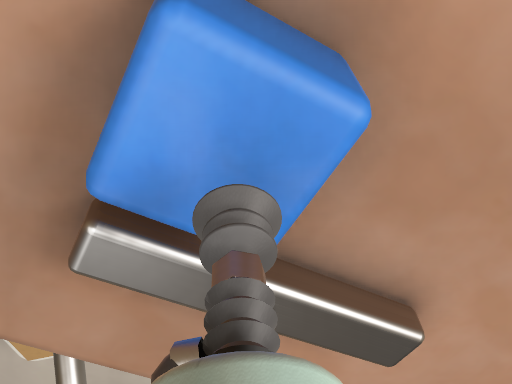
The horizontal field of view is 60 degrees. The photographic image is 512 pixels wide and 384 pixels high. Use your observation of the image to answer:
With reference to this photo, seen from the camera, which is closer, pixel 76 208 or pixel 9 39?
pixel 9 39

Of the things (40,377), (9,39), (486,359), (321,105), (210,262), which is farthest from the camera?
(40,377)

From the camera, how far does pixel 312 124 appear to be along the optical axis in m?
0.14

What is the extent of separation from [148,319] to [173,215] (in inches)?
5.44

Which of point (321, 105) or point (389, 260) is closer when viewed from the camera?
point (321, 105)

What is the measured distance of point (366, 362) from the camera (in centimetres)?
31.2

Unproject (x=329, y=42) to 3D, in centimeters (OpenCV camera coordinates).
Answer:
(2.9, -5.9, 17.6)

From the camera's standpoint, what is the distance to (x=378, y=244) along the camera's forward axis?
0.800ft

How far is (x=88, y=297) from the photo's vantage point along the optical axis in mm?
257

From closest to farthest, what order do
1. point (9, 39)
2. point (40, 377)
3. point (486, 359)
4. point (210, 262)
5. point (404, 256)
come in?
point (210, 262) < point (9, 39) < point (404, 256) < point (486, 359) < point (40, 377)

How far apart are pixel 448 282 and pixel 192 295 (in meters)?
0.15

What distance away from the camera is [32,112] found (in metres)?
0.19

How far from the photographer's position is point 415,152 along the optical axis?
20.9 centimetres

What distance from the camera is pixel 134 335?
0.28 metres

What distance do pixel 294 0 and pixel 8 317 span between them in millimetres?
238

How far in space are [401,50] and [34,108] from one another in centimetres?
15.3

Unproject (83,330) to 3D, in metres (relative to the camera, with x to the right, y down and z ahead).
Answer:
(-0.106, 0.085, 0.275)

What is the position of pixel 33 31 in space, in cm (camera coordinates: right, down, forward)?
(-8.4, -6.0, 16.8)

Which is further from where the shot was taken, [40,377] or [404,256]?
[40,377]

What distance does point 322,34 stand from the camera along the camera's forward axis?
174mm

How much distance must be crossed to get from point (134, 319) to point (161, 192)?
0.15m

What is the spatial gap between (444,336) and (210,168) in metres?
0.23

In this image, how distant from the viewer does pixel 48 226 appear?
22.4 cm
